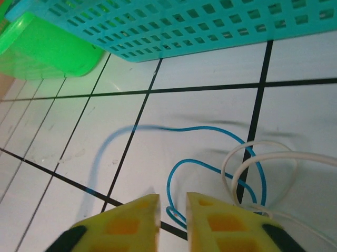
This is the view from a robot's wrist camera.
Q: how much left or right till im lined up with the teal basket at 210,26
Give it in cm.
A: Maybe 2.5 cm right.
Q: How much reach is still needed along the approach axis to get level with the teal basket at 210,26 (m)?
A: That'd be 0.079 m.
